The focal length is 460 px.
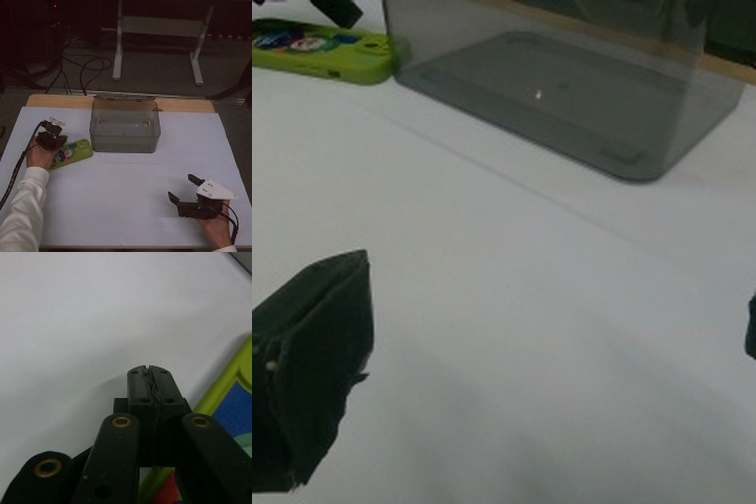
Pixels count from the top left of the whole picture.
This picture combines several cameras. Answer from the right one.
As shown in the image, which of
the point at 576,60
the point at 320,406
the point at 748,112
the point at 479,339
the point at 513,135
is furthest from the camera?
the point at 748,112

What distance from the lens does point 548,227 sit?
0.232 m

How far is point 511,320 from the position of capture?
18.9 centimetres

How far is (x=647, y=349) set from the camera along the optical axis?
0.592 feet

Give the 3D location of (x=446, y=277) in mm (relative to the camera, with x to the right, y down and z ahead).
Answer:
(-26, 12, 206)

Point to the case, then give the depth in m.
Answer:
(305, 51), 0.364 m

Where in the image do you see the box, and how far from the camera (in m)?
(563,85), 0.252 m

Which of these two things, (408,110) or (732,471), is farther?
(408,110)

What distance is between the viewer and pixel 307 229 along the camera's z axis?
0.742ft

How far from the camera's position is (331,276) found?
80 mm

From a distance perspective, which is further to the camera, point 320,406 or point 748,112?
point 748,112

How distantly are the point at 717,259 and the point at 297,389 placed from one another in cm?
20.2

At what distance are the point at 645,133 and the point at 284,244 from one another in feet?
0.624

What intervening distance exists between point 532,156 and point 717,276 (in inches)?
5.05

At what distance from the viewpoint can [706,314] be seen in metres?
0.194

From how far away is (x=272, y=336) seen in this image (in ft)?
0.208

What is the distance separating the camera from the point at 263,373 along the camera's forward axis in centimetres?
6.2

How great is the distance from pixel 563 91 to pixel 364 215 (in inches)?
5.04

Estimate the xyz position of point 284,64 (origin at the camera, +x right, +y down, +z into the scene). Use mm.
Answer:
(-170, -146, 356)
